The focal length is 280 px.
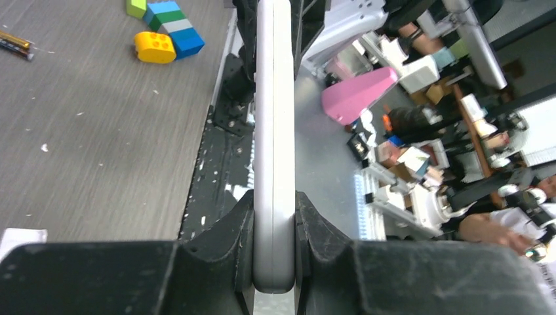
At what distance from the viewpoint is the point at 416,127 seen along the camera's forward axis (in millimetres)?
3126

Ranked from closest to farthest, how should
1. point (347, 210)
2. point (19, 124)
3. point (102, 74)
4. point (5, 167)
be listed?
point (5, 167)
point (19, 124)
point (102, 74)
point (347, 210)

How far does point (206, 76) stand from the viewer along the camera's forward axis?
1.867 feet

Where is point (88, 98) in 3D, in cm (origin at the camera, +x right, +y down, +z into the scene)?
(-27.1, -8.6, 40.0)

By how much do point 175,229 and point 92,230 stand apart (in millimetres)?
106

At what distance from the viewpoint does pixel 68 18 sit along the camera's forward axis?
1.386 feet

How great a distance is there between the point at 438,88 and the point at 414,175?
8.406 feet

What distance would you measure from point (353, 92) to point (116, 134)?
58.9cm

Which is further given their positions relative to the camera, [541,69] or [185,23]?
[541,69]

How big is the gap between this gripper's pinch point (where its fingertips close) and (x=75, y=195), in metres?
0.320

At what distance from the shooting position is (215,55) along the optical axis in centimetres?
60.6

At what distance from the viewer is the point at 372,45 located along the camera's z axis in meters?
1.262

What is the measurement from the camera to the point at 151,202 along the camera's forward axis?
16.07 inches

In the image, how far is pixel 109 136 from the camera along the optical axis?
0.403m

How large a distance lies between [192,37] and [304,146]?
0.346m

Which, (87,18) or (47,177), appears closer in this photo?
(47,177)

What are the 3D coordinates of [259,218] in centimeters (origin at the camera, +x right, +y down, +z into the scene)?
(-0.7, 2.3, 10.8)

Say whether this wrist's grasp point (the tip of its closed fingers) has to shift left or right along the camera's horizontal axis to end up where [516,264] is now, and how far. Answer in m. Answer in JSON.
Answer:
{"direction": "right", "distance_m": 0.031}

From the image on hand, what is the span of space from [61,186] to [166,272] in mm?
394

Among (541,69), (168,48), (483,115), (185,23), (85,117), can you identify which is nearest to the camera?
(85,117)

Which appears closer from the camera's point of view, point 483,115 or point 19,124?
point 19,124

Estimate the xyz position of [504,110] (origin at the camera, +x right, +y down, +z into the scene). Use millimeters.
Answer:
(2642, -557, 3269)

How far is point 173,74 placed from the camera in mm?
516

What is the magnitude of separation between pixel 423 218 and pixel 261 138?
0.950 meters

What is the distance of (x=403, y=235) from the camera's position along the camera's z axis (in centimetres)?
90.6

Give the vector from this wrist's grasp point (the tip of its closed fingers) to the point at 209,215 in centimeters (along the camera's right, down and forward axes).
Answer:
(-10.8, 7.5, 31.2)

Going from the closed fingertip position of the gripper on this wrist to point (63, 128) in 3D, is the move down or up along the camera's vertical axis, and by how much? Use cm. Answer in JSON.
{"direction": "up", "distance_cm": 5.7}
